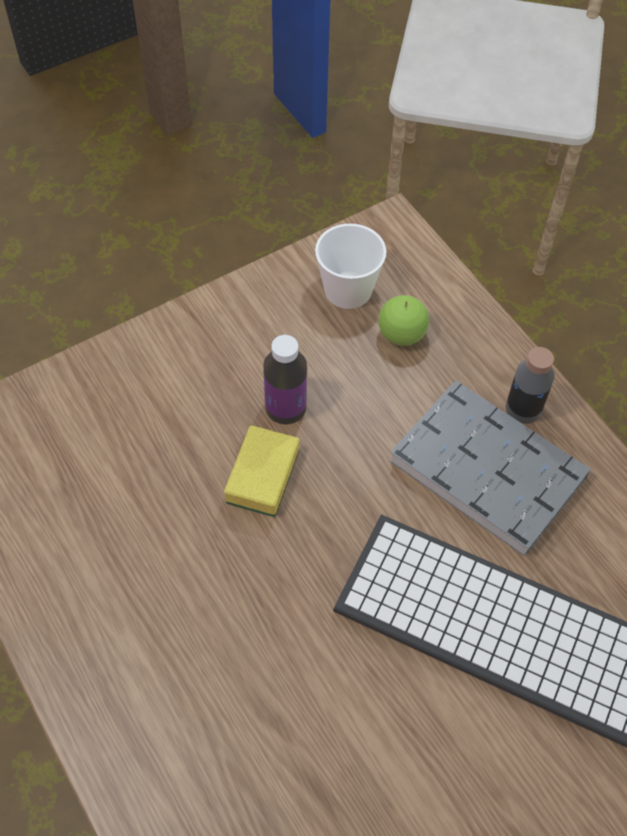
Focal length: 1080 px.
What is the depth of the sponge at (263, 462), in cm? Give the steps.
Physical size: about 10.0 cm
Edges: (247, 509), (275, 432)
Size in pixels = sqrt((275 - 247)^2 + (509 - 432)^2) = 82 px
Depth = focal length * physical size / size in pixels = 1080 * 10.0 / 82 = 131.7 cm
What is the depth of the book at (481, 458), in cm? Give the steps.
Physical size: about 19.9 cm
Edges: (422, 417), (558, 513)
Size in pixels = sqrt((558 - 422)^2 + (513 - 417)^2) = 166 px
Depth = focal length * physical size / size in pixels = 1080 * 19.9 / 166 = 129.5 cm
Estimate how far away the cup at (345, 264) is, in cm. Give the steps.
Physical size: about 10.5 cm
Edges: (331, 301), (360, 226)
Size in pixels = sqrt((360 - 331)^2 + (301 - 226)^2) = 80 px
Depth = focal length * physical size / size in pixels = 1080 * 10.5 / 80 = 141.8 cm
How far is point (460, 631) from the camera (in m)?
1.180
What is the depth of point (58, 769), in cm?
201.2
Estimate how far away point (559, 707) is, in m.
1.140
